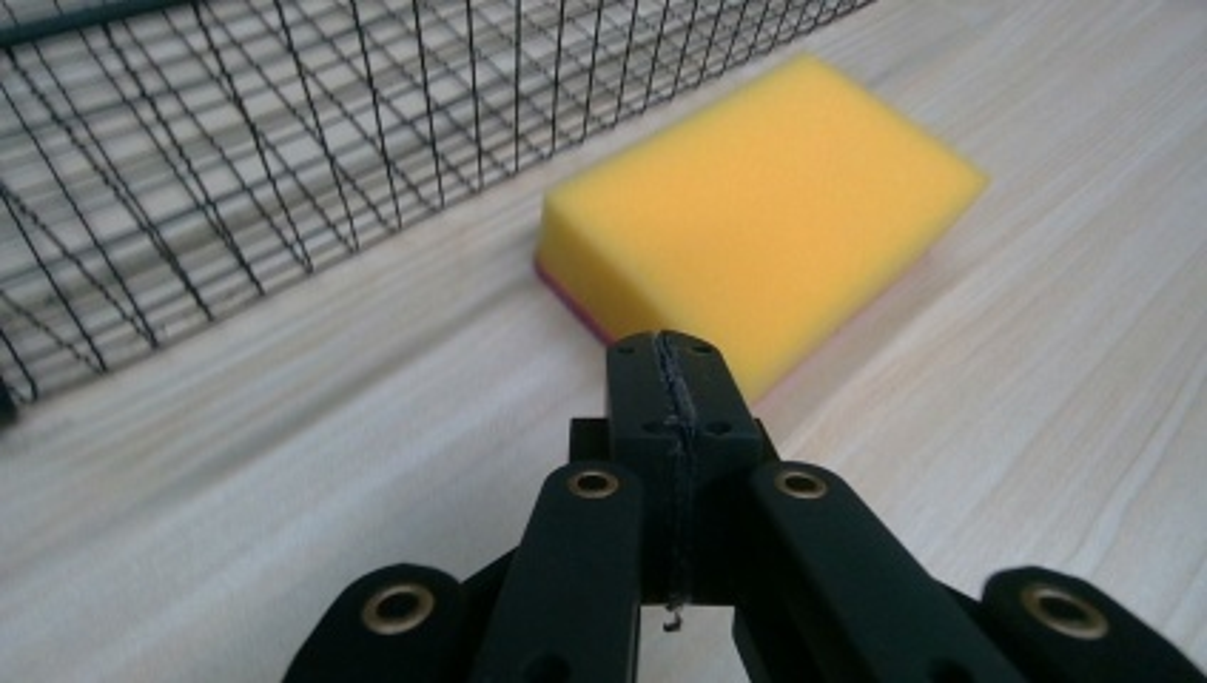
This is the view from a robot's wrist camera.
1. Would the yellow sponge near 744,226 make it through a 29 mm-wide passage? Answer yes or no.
no
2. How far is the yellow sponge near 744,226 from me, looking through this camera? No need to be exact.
0.16 m
